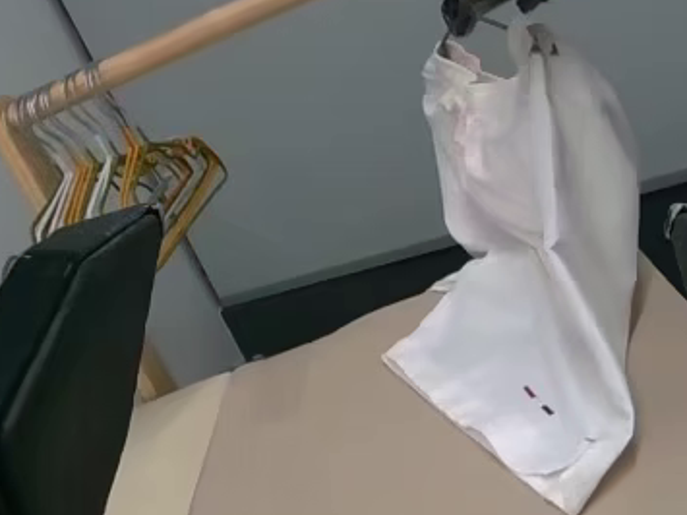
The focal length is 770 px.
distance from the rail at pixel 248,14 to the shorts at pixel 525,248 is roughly 12.7 in
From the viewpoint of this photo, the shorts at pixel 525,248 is 22.0 in away.
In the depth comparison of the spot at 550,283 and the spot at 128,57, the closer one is the spot at 550,283.
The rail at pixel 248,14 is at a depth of 26.3 in.
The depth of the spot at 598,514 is 15.9 in.
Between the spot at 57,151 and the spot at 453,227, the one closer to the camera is the spot at 453,227.
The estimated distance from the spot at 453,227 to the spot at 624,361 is 6.4 in.
